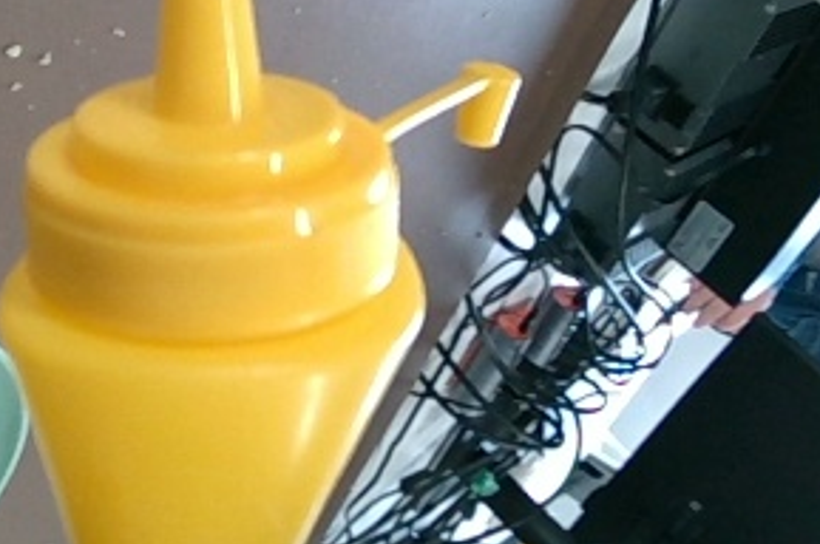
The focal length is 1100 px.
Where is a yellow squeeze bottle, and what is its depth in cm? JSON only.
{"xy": [208, 307], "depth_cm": 9.5}
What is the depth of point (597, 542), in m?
1.04
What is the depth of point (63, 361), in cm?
9.8
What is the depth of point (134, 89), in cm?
10.7
